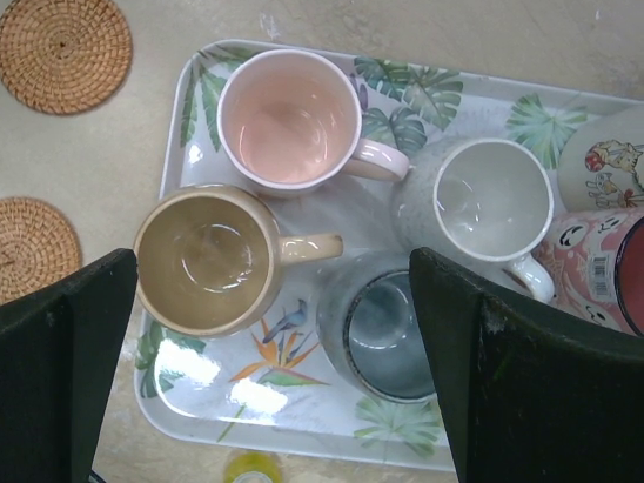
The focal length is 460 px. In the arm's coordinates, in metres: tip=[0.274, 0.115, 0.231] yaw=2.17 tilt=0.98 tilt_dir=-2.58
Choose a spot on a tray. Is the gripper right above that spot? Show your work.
Tray: pixel (240, 391)
Going straight down, the gripper lands at: (263, 252)
Gap right in the image ≈ -0.016 m
Gap up in the image ≈ -0.109 m
Image right, in the arm's axes = (cos(yaw), sin(yaw)) = (cos(2.17), sin(2.17)) = (-0.564, 0.826)
Image up, in the arm's axes = (-sin(yaw), cos(yaw)) = (-0.826, -0.564)
Move = gap right · image right + gap up · image up = -0.016 · (-0.564, 0.826) + (-0.109) · (-0.826, -0.564) = (0.099, 0.048) m
Target = tip + move = (0.274, 0.115) + (0.099, 0.048) = (0.373, 0.163) m
Length of the move = √(0.099² + 0.048²) = 0.110 m
Lined up (within 0.02 m)? 0.110 ≥ 0.02, so no
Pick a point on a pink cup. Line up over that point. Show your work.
Pink cup: pixel (289, 113)
Going straight down, the gripper lands at: (263, 252)
Gap right in the image ≈ 0.023 m
Gap up in the image ≈ 0.106 m
Image right, in the arm's axes = (cos(yaw), sin(yaw)) = (cos(2.17), sin(2.17)) = (-0.564, 0.826)
Image up, in the arm's axes = (-sin(yaw), cos(yaw)) = (-0.826, -0.564)
Move = gap right · image right + gap up · image up = 0.023 · (-0.564, 0.826) + 0.106 · (-0.826, -0.564) = (-0.101, -0.041) m
Target = tip + move = (0.274, 0.115) + (-0.101, -0.041) = (0.173, 0.074) m
Length of the move = √((-0.101)² + (-0.041)²) = 0.109 m
Lined up already (within 0.02 m)? 0.109 ≥ 0.02, so no
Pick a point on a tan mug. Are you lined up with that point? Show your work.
Tan mug: pixel (212, 248)
Going straight down, the gripper lands at: (263, 252)
Gap right in the image ≈ -0.037 m
Gap up in the image ≈ 0.002 m
Image right, in the arm's axes = (cos(yaw), sin(yaw)) = (cos(2.17), sin(2.17)) = (-0.564, 0.826)
Image up, in the arm's axes = (-sin(yaw), cos(yaw)) = (-0.826, -0.564)
Move = gap right · image right + gap up · image up = -0.037 · (-0.564, 0.826) + 0.002 · (-0.826, -0.564) = (0.019, -0.032) m
Target = tip + move = (0.274, 0.115) + (0.019, -0.032) = (0.293, 0.083) m
Length of the move = √(0.019² + (-0.032)²) = 0.037 m
Lined up (within 0.02 m)? 0.037 ≥ 0.02, so no
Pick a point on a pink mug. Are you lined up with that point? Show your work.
Pink mug: pixel (590, 250)
Going straight down, the gripper lands at: (263, 252)
Gap right in the image ≈ 0.196 m
Gap up in the image ≈ -0.001 m
Image right, in the arm's axes = (cos(yaw), sin(yaw)) = (cos(2.17), sin(2.17)) = (-0.564, 0.826)
Image up, in the arm's axes = (-sin(yaw), cos(yaw)) = (-0.826, -0.564)
Move = gap right · image right + gap up · image up = 0.196 · (-0.564, 0.826) + (-0.001) · (-0.826, -0.564) = (-0.110, 0.162) m
Target = tip + move = (0.274, 0.115) + (-0.110, 0.162) = (0.164, 0.277) m
Length of the move = √((-0.110)² + 0.162²) = 0.196 m
Lined up (within 0.02 m)? 0.196 ≥ 0.02, so no
